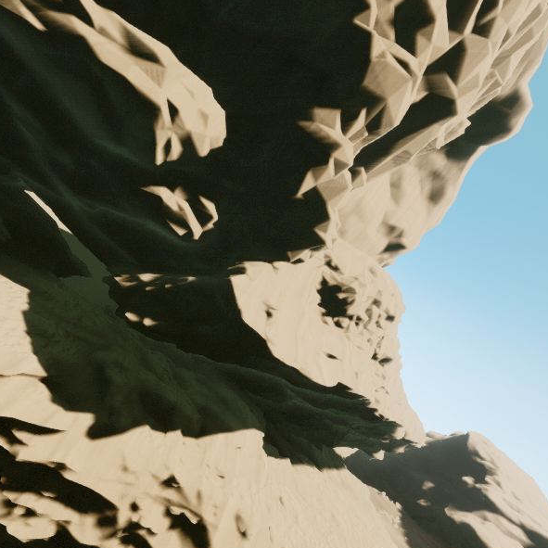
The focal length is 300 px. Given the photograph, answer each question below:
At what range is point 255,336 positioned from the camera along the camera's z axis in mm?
11975

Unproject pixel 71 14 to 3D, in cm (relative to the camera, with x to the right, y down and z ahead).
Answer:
(-613, -788, 871)

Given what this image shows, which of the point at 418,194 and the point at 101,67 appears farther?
the point at 418,194

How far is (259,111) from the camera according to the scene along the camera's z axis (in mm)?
12396

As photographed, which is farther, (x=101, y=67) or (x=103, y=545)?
(x=103, y=545)

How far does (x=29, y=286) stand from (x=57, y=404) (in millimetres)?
6753

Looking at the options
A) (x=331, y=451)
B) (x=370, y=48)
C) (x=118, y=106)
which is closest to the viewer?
(x=118, y=106)

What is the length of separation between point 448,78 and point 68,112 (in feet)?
55.0

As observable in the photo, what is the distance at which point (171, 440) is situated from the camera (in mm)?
12157

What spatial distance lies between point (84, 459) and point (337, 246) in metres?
17.5

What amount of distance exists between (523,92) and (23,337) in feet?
112

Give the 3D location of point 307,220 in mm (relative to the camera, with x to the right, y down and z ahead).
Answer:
(1685, -2746, 14975)

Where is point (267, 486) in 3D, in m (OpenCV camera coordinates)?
(-0.35, 11.00, 15.75)

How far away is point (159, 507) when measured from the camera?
10.8 m

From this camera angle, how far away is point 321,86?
11817mm

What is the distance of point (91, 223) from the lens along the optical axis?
16.6m

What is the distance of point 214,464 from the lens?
1281 centimetres

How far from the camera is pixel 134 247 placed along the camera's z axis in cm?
1578

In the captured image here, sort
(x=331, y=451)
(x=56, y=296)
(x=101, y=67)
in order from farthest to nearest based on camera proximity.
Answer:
1. (x=331, y=451)
2. (x=56, y=296)
3. (x=101, y=67)

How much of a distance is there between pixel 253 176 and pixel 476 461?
72.8 m

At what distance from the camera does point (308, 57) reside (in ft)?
38.9

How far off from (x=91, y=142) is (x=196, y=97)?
5.11 meters

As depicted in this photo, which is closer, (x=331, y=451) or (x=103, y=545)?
(x=103, y=545)
